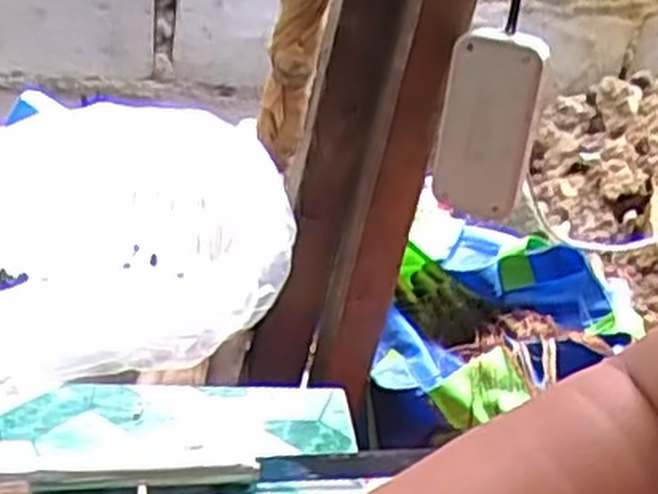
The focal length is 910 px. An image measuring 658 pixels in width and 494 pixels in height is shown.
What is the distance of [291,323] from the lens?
70.0 cm

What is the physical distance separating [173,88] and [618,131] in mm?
823

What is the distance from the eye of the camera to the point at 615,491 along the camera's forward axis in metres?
0.28

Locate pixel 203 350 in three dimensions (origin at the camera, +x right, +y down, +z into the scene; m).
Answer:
(-0.076, 0.063, 0.550)

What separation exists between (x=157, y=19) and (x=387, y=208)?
1.23 m

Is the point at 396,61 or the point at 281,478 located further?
the point at 396,61

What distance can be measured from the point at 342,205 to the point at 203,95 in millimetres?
1117

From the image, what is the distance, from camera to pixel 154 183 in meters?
0.76

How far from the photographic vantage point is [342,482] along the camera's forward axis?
0.41m

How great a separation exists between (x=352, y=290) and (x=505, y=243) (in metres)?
0.20

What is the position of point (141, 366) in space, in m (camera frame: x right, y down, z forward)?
(-0.113, 0.072, 0.541)

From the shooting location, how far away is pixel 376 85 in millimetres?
640

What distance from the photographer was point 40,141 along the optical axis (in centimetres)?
73.5

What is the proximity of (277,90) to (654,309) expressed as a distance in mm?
851

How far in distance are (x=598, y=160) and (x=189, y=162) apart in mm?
1004

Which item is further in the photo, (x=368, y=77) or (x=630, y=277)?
(x=630, y=277)

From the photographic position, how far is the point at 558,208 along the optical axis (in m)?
1.58

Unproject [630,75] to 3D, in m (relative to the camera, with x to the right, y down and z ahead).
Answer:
(0.556, -0.316, 1.698)

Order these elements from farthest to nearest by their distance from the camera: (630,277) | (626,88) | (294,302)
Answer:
1. (626,88)
2. (630,277)
3. (294,302)

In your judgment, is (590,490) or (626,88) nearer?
(590,490)

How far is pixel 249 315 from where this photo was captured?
0.58 m

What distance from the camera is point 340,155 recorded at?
65.9 centimetres

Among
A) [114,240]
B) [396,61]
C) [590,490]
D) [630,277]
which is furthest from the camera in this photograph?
[630,277]
